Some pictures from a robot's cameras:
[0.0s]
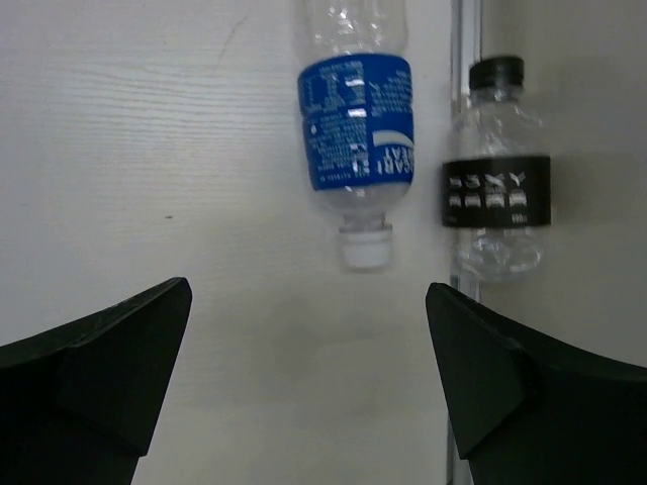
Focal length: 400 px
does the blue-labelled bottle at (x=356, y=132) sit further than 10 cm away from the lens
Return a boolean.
true
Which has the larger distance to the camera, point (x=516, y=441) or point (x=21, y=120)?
point (x=21, y=120)
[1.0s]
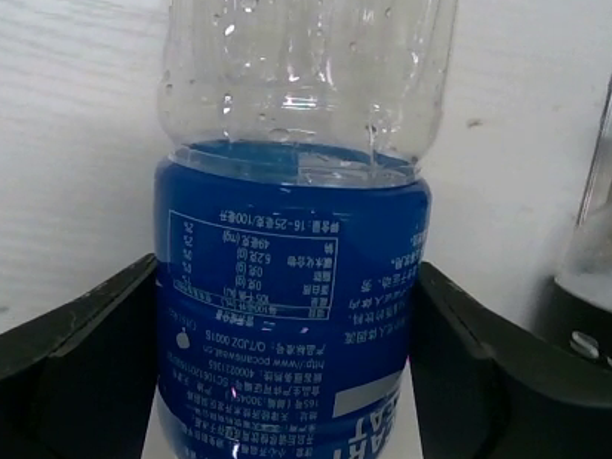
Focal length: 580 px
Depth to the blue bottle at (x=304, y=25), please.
around 16.7 cm
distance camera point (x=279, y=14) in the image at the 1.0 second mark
around 16.6 cm
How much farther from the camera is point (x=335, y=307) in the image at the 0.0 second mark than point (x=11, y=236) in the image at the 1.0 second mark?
10.4 cm
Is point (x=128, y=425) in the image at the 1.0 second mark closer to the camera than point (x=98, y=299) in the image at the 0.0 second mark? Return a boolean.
true
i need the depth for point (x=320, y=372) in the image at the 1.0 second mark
around 11.7 cm
